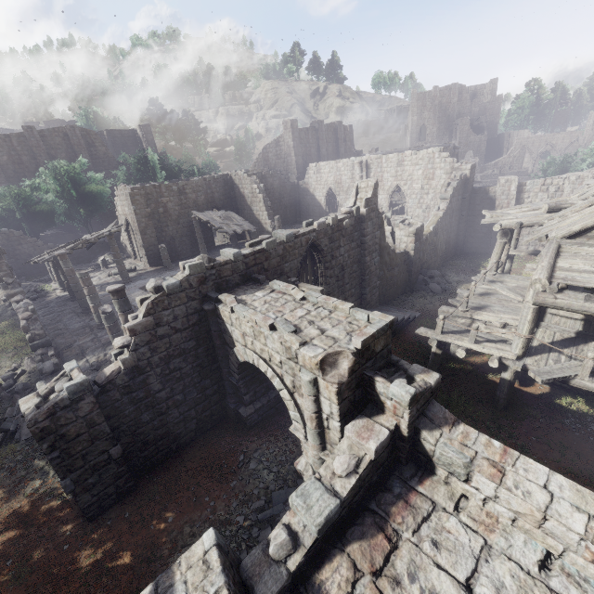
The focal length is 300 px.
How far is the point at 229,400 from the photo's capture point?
35.7ft

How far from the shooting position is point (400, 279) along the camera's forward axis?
19688mm

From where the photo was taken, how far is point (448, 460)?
5949 mm

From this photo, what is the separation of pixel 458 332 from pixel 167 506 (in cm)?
1122

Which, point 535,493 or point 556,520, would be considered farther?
point 535,493

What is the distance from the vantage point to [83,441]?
7.66 metres

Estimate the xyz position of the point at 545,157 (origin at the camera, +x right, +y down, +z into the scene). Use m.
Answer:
(58.99, -33.19, 70.56)

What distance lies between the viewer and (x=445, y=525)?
5566 mm

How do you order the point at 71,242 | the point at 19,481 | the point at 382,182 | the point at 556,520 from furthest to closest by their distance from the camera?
the point at 382,182
the point at 71,242
the point at 19,481
the point at 556,520

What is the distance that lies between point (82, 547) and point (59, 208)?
33.6 meters

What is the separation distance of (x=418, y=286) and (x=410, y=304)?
273 cm

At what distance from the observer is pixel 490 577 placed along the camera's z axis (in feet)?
15.9

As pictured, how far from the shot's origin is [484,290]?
13922 millimetres

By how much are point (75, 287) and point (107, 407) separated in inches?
527

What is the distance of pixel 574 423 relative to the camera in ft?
31.2

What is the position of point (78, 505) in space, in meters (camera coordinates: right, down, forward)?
(-5.83, 5.55, 7.92)

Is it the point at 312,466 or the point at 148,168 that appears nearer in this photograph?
the point at 312,466

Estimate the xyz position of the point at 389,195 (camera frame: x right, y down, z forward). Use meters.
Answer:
(9.20, -10.12, 29.58)

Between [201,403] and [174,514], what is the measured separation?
3.20 m

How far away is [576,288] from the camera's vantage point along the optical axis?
13102mm

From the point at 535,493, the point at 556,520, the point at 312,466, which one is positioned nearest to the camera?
the point at 556,520

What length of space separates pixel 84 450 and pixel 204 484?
3.44 metres

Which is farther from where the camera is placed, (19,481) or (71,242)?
(71,242)
